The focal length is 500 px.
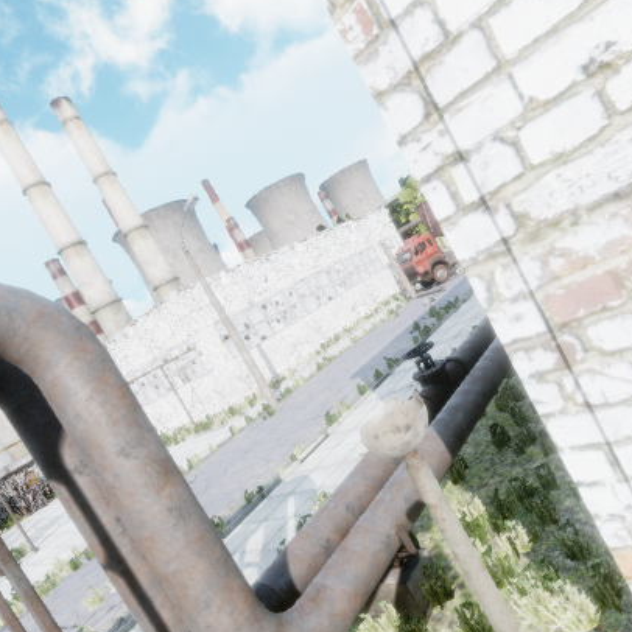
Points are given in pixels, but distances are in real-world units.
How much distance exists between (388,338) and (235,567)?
2177 cm

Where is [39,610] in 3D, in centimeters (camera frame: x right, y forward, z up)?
(-193, 358, -208)

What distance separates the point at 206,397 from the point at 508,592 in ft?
91.5

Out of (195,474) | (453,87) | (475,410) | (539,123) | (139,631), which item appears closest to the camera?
(539,123)

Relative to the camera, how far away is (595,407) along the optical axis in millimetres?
2671

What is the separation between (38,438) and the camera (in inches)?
187

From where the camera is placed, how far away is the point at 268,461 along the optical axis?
15714 mm

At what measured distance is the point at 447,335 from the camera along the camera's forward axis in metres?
19.0

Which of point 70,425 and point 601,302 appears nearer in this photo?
point 601,302

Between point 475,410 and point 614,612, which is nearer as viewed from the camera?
point 614,612

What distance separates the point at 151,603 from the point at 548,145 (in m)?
5.11

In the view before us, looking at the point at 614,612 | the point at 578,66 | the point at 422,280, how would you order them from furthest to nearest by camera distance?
the point at 422,280 > the point at 614,612 > the point at 578,66

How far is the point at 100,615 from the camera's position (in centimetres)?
1107

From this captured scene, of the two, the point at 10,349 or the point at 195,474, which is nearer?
the point at 10,349

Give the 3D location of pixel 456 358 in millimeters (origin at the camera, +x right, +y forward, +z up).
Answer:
(2980, 10269, -909)

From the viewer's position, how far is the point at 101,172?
51.9m

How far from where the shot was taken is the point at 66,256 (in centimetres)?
4686

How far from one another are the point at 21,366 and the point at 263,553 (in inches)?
281

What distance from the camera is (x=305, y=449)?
1480 cm

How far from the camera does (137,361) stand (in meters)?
34.8

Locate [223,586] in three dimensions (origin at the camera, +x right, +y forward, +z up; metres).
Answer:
(-0.77, 4.21, -2.29)

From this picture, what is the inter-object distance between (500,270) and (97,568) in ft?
52.3

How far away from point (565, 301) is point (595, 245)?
1.07ft
